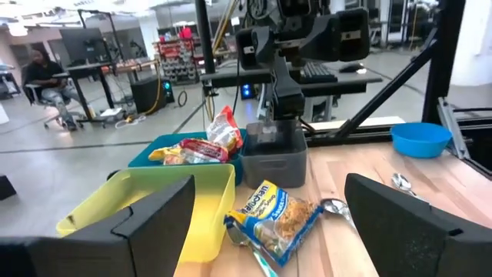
(1) How much more must the gripper move forward for its fingers to be level with the packet located at (274, 220), in centimetres?
Solution: About 20.9 centimetres along the axis.
(2) which direction should the robot hand go, and how much, to face the packet located at (274, 220) straight on
[centimetres]
Solution: Shift 2.7 centimetres right and 18.0 centimetres down.
